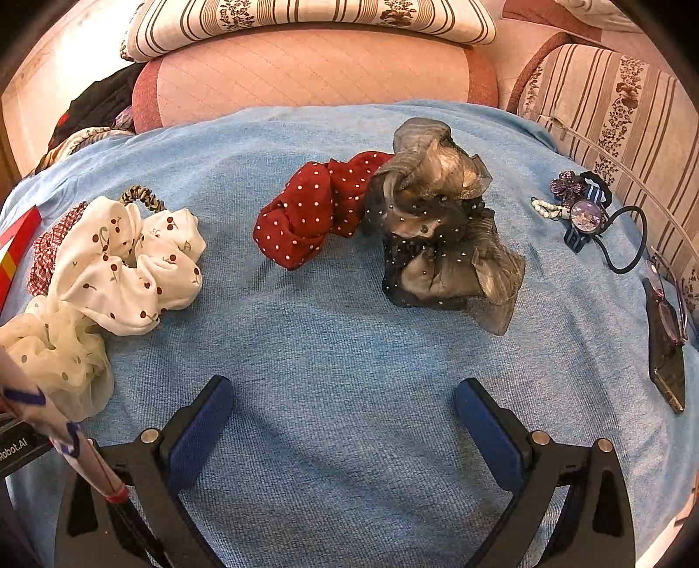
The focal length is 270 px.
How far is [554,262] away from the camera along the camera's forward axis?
0.146 meters

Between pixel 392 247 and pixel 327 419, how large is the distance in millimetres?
86

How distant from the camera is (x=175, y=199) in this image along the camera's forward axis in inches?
6.83

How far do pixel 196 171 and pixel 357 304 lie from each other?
0.640 ft

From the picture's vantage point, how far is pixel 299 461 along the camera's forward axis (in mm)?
86

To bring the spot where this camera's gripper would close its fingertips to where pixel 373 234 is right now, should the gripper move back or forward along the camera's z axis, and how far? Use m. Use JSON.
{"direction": "forward", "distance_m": 0.031}

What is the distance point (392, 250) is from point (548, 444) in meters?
0.111

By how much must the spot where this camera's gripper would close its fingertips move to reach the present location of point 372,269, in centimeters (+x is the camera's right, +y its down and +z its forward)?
(1.4, -5.4, 1.7)

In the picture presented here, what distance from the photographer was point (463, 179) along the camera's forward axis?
102mm

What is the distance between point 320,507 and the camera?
0.075 meters

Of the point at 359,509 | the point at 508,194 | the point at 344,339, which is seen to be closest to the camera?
the point at 359,509

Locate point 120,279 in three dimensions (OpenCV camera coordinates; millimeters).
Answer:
(-98, -10, 87)

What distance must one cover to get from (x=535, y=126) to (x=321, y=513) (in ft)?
2.077

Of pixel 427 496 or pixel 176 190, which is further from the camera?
pixel 176 190

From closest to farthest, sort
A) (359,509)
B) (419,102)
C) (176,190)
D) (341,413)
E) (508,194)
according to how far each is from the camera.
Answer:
(359,509) → (341,413) → (176,190) → (508,194) → (419,102)

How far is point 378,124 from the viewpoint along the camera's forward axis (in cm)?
28.1

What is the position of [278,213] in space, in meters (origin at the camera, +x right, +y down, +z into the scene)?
(-0.030, -0.039, 0.112)

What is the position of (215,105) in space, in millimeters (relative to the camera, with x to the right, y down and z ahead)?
(-242, -367, 358)

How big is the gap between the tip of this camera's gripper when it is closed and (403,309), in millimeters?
42

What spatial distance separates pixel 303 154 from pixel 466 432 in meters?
0.229

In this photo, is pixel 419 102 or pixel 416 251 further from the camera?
pixel 419 102

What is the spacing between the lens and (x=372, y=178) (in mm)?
107

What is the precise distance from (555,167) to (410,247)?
0.345 m

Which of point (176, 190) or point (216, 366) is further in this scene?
point (176, 190)

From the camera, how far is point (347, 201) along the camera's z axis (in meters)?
0.125

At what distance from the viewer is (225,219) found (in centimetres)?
16.2

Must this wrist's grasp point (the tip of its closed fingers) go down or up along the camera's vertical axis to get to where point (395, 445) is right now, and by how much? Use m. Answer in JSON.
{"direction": "down", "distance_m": 0.018}
